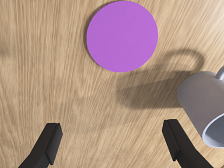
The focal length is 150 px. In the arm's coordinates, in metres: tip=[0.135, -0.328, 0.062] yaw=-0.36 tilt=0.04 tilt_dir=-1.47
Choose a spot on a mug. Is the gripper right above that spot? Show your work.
Mug: at (205, 105)
Going straight down, the gripper lands at: (108, 59)
Error right in the image ≈ 0.127 m
Error up in the image ≈ -0.046 m
Image right, in the arm's axes = (cos(yaw), sin(yaw)) = (cos(-0.36), sin(-0.36)) = (0.936, -0.352)
Image up, in the arm's axes = (-sin(yaw), cos(yaw)) = (0.352, 0.936)
Move = error right · image right + error up · image up = 0.127 · (0.936, -0.352) + (-0.046) · (0.352, 0.936) = (0.103, -0.088) m
New position = tip + move = (0.135, -0.328) + (0.103, -0.088) = (0.238, -0.416) m
Distance to move = √(0.103² + (-0.088)²) = 0.135 m
Lined up (within 0.02 m)? 0.135 ≥ 0.02, so no
